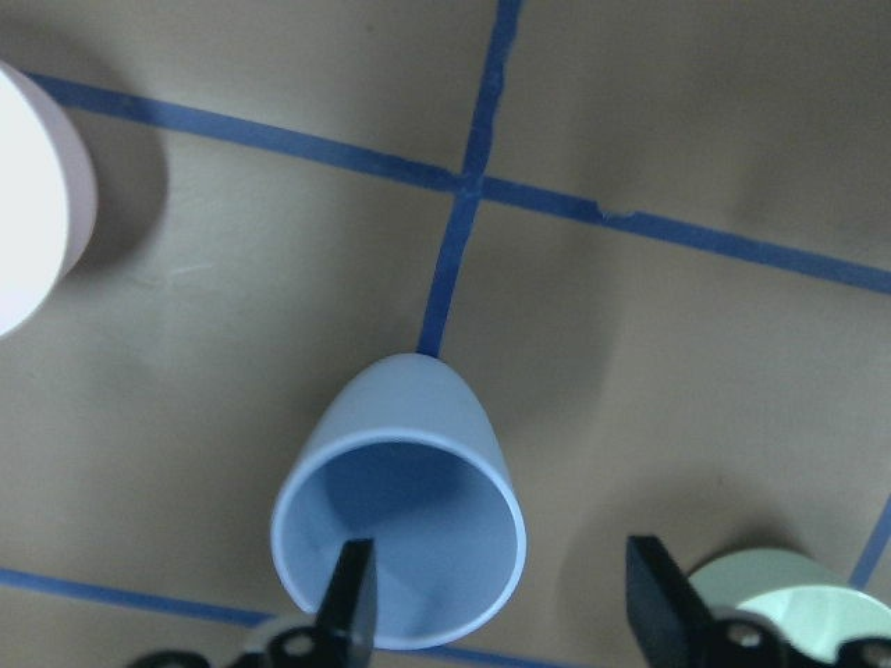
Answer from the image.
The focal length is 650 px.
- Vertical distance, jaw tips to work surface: 5.4 inches.
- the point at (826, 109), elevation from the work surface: 0.0 inches.
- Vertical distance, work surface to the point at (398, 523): 1.9 inches.
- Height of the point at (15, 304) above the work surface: 1.8 inches.
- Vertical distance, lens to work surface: 10.7 inches.
